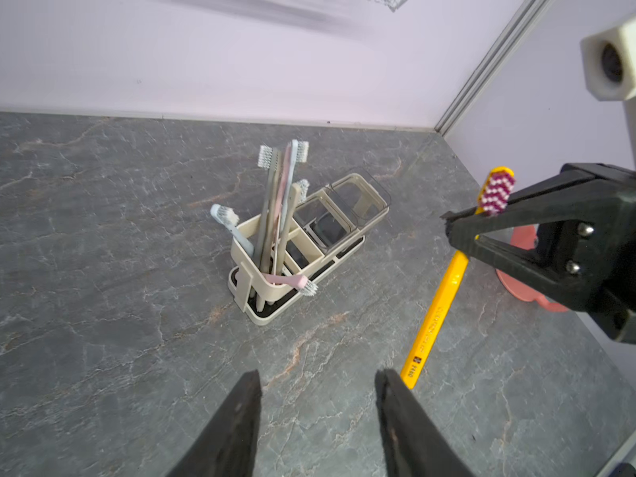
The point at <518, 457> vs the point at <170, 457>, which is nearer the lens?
The point at <170, 457>.
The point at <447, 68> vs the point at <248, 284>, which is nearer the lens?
The point at <248, 284>.
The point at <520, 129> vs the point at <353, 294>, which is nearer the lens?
The point at <353, 294>.
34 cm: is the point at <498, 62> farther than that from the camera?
Yes.
